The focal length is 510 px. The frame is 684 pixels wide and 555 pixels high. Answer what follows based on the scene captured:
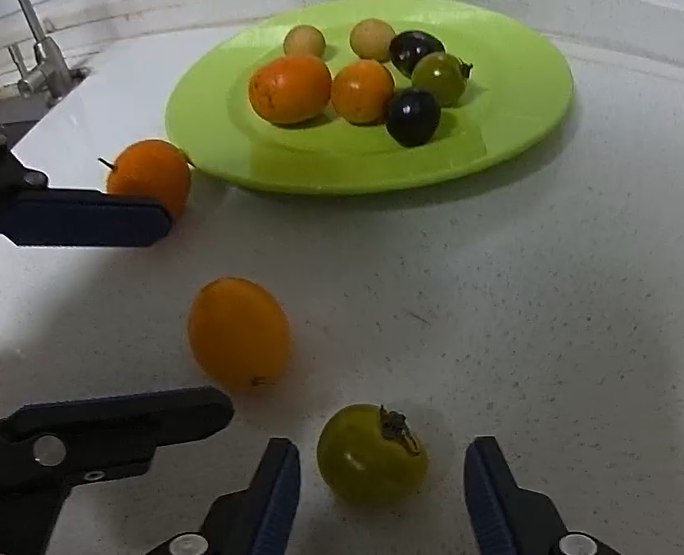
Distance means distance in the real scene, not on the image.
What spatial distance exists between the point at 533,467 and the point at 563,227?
0.333 ft

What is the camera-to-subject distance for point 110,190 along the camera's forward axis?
0.201 m

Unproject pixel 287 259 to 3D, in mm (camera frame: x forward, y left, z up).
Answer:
(197, 21, 7)

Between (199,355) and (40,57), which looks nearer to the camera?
(199,355)

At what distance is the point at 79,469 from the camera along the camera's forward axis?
9.1 cm

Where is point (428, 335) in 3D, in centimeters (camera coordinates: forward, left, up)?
(16.7, -2.9, -1.9)

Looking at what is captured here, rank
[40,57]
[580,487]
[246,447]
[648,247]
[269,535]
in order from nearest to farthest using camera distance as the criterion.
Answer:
[269,535], [580,487], [246,447], [648,247], [40,57]

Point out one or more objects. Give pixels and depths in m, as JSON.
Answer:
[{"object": "green tomato-like fruit", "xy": [373, 453], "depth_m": 0.120}, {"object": "tap", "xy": [46, 65], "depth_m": 0.361}, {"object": "stemmed orange", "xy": [147, 174], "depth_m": 0.198}, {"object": "smooth orange fruit", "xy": [237, 332], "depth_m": 0.146}, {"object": "green plate", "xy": [523, 113], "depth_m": 0.216}]

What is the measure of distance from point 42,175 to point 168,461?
0.103m

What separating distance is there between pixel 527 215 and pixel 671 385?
0.089 meters

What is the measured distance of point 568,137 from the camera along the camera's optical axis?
22.8 centimetres

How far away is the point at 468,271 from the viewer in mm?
182

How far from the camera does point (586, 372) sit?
14.9 cm

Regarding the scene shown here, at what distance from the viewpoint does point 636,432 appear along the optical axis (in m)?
0.133

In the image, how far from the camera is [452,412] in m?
0.148

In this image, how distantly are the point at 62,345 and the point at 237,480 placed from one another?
10.1 centimetres

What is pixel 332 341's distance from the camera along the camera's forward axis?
0.170 metres

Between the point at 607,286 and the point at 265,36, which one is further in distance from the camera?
the point at 265,36
